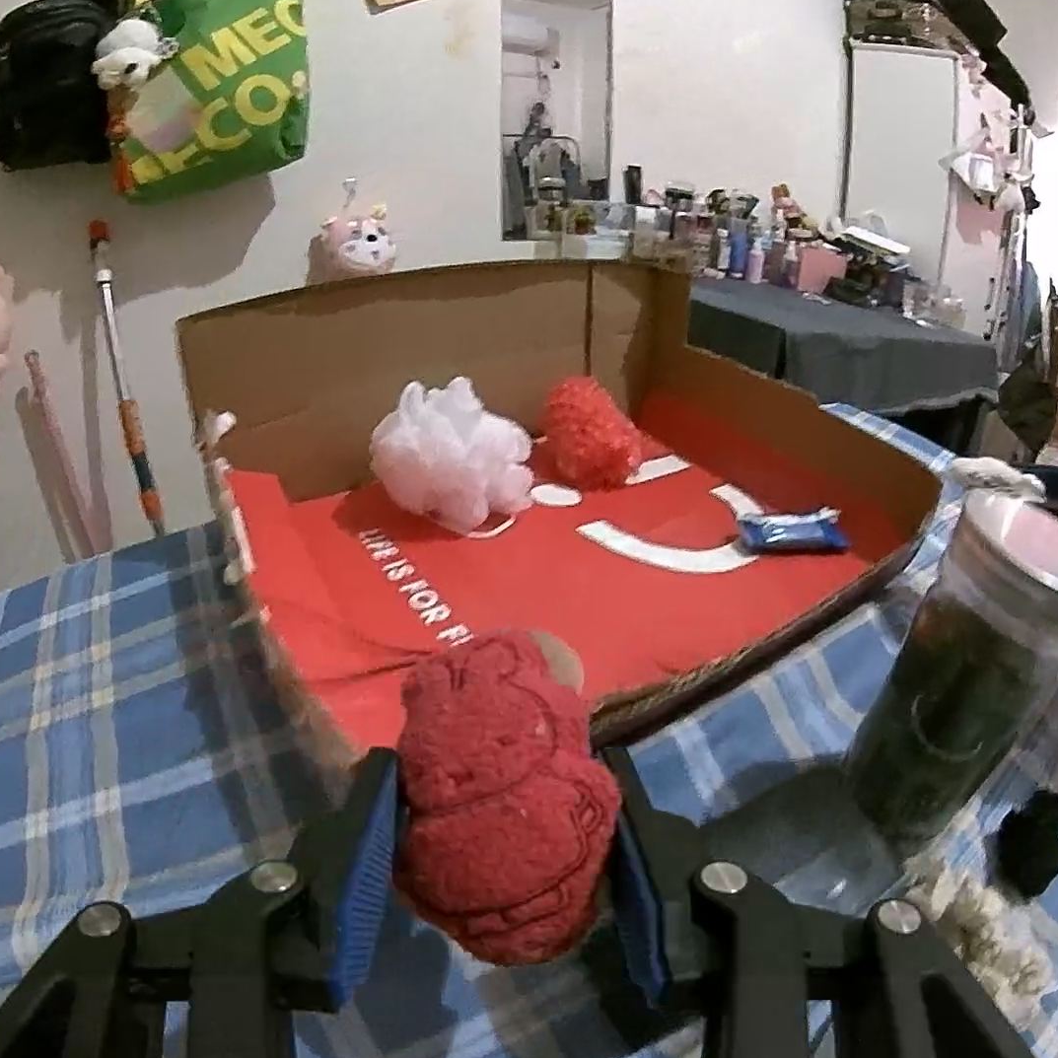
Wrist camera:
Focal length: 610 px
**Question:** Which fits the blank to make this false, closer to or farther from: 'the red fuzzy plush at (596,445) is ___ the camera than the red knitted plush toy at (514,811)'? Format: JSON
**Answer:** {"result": "closer to"}

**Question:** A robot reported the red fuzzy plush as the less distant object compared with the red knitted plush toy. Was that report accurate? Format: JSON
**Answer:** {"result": "no"}

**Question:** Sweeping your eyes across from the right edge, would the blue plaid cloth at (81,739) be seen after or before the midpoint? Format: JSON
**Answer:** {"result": "after"}

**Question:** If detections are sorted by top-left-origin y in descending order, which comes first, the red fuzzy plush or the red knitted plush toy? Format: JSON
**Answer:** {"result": "the red knitted plush toy"}

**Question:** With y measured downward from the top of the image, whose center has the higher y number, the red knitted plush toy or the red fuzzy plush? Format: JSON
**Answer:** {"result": "the red knitted plush toy"}

